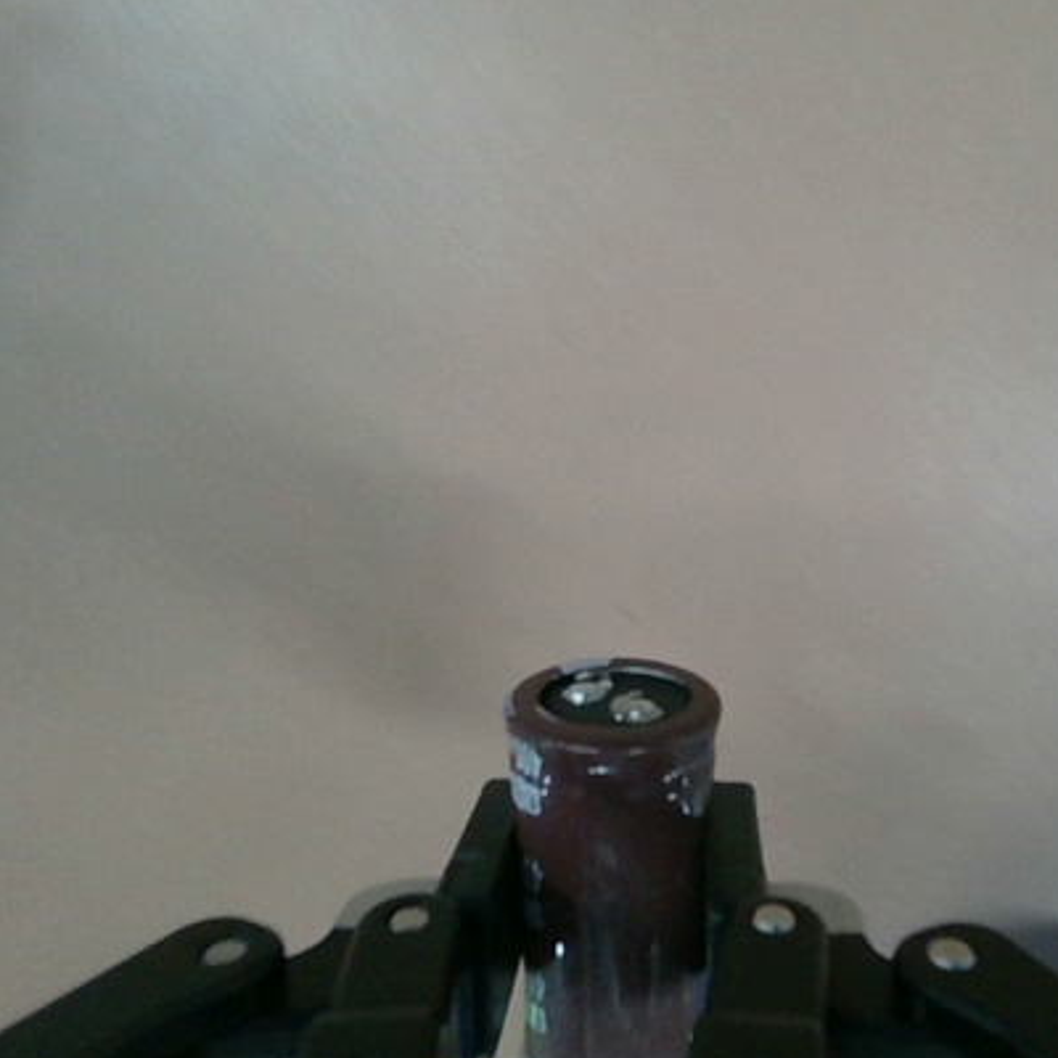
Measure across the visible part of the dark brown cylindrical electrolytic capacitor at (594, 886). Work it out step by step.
Real size ≈ 2.4 cm
Edge pixels: (525, 886), (702, 886)
Apparent size = 702 - 525 = 177 px
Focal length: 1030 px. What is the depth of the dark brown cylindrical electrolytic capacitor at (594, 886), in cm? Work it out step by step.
Distance from the camera = focal length * real size / apparent size = 1030 * 2.4 / 177 = 14.0 cm
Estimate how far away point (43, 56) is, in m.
0.239
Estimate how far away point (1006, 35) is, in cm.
23.7
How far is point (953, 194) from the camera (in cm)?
24.2
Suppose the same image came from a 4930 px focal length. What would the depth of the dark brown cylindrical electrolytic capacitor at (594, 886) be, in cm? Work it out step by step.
Distance from the camera = focal length * real size / apparent size = 4930 * 2.4 / 177 = 66.8 cm
